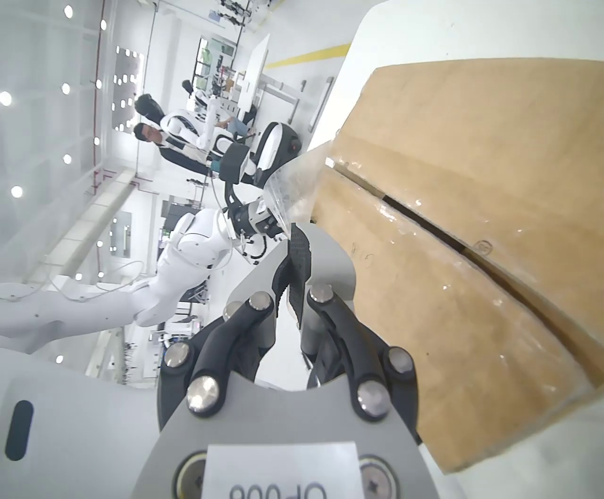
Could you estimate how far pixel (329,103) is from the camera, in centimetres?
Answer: It's 67.6 centimetres away.
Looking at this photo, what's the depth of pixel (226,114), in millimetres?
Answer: Estimated at 3726 millimetres.
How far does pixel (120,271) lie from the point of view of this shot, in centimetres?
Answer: That's 598.4 centimetres.
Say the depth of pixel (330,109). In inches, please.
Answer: 26.4 inches, roughly.
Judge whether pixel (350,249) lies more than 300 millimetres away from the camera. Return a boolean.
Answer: false
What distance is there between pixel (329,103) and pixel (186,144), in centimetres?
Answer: Just about 176.1 centimetres.
